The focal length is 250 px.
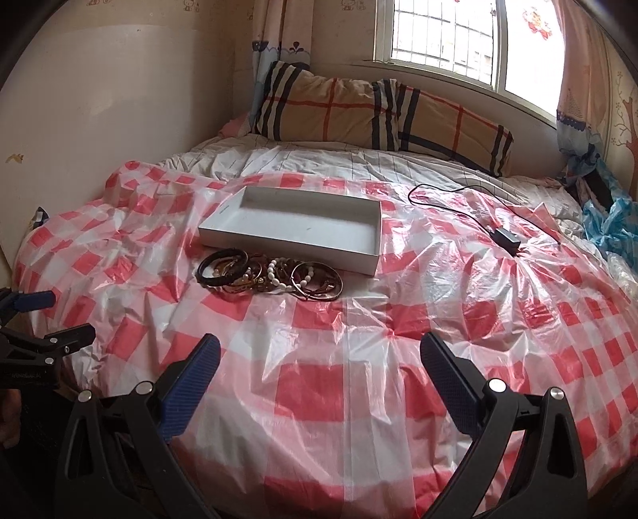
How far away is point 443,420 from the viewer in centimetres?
16.5

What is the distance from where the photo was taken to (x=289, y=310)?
284mm

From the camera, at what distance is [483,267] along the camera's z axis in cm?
34.1

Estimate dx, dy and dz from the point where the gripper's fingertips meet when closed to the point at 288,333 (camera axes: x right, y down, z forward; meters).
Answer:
(-0.035, 0.032, 0.122)

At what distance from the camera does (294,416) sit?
0.17 meters

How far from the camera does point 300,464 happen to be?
0.13 meters

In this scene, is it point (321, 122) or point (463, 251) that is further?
point (321, 122)

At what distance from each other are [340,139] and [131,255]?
34.84 inches

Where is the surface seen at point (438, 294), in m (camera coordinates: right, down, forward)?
(0.160, 0.036, 0.305)

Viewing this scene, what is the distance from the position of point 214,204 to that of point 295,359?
0.39 meters

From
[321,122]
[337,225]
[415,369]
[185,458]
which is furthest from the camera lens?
[321,122]

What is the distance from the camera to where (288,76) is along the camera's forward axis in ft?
2.75

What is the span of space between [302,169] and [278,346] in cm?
64.7

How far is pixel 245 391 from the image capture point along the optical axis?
0.573ft

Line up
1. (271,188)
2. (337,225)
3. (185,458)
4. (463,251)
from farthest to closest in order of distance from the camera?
1. (271,188)
2. (337,225)
3. (463,251)
4. (185,458)

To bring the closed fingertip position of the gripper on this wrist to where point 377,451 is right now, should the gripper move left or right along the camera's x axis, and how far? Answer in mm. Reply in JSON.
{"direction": "right", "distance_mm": 42}

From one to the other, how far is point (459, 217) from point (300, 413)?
55.4 centimetres

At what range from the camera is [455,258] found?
1.145 ft

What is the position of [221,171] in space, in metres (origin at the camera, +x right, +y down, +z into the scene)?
(-0.322, -0.315, 0.713)

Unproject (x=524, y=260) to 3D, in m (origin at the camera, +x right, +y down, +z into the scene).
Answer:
(0.437, -0.017, 0.392)

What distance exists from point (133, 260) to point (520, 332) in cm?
58.6

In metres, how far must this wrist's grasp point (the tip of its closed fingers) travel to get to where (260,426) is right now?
0.09

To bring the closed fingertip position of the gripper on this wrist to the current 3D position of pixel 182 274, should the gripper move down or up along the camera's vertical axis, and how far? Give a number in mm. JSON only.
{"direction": "up", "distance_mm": 27}

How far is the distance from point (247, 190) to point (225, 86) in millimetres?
1024

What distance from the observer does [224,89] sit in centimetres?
99.5

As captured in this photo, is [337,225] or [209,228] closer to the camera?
[209,228]

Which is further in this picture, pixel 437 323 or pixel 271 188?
pixel 271 188
